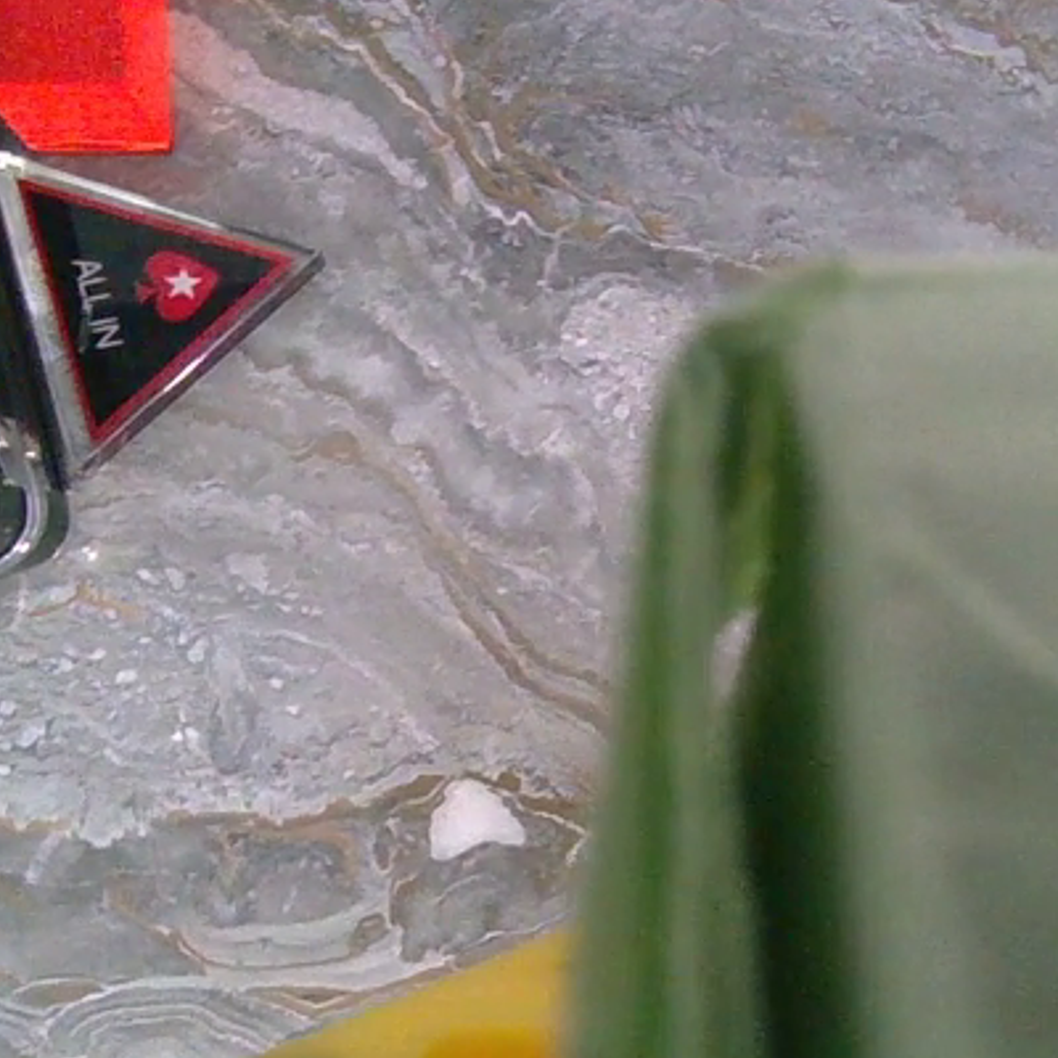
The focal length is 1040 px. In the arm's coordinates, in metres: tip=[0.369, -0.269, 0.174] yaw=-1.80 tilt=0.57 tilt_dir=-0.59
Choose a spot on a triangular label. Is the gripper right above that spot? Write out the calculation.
Triangular label: at (141, 289)
Spot straight below the gripper: (546, 777)
Error right in the image ≈ -0.089 m
Error up in the image ≈ 0.108 m
Image right, in the arm's axes = (cos(yaw), sin(yaw)) = (cos(-1.80), sin(-1.80)) = (-0.227, -0.974)
Image up, in the arm's axes = (-sin(yaw), cos(yaw)) = (0.974, -0.227)
Move = error right * image right + error up * image up = -0.089 * (-0.227, -0.974) + 0.108 * (0.974, -0.227) = (0.125, 0.062) m
New position = tip + move = (0.369, -0.269) + (0.125, 0.062) = (0.494, -0.207) m
Distance to move = sqrt(0.125^2 + 0.062^2) = 0.140 m
Lined up (within 0.02 m)? 0.140 >= 0.02, so no
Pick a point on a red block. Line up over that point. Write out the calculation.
Red block: at (70, 11)
Spot straight below the gripper: (546, 777)
Error right in the image ≈ -0.097 m
Error up in the image ≈ 0.154 m
Image right, in the arm's axes = (cos(yaw), sin(yaw)) = (cos(-1.80), sin(-1.80)) = (-0.227, -0.974)
Image up, in the arm's axes = (-sin(yaw), cos(yaw)) = (0.974, -0.227)
Move = error right * image right + error up * image up = -0.097 * (-0.227, -0.974) + 0.154 * (0.974, -0.227) = (0.172, 0.060) m
New position = tip + move = (0.369, -0.269) + (0.172, 0.060) = (0.541, -0.209) m
Distance to move = sqrt(0.172^2 + 0.060^2) = 0.182 m
Lined up to begin with (within 0.02 m)? 0.182 >= 0.02, so no
